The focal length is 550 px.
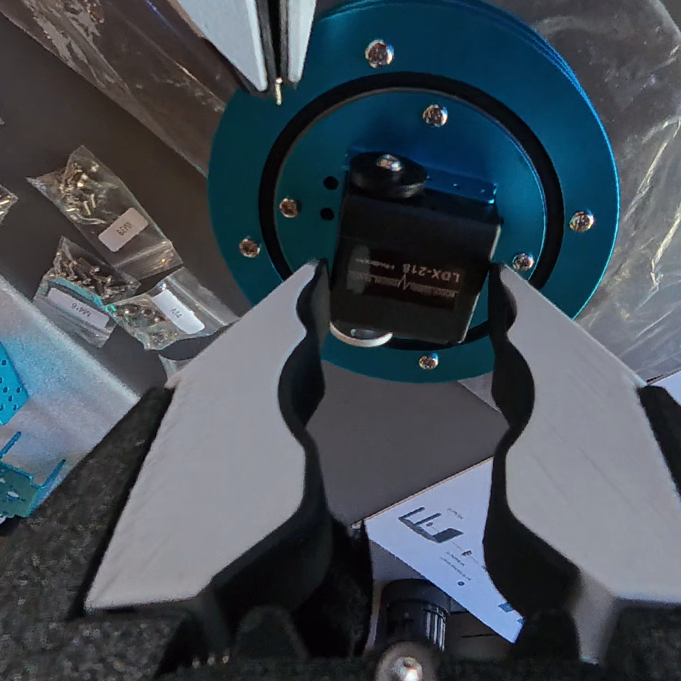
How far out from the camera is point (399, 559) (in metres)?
0.413

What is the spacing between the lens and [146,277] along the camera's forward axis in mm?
289

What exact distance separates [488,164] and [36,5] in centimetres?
18.3

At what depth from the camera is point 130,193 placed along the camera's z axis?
0.852ft

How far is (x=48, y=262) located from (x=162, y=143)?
0.326ft

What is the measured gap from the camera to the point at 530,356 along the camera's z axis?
0.314ft

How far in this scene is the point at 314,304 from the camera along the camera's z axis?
121mm

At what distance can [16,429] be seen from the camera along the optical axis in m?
0.387

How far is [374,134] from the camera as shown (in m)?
0.145

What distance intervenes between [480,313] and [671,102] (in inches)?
4.38

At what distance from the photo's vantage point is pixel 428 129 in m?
0.141

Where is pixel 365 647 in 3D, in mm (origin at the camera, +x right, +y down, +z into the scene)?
(25, 254, 466)

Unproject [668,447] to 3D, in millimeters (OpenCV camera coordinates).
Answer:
(49, 16, 76)

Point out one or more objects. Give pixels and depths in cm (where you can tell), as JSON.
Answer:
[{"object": "black servo", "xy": [397, 226], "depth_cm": 13.4}, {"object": "clear plastic bag", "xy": [645, 91]}, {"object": "small brass screw", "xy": [279, 91]}]

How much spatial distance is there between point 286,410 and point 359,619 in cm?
39.7
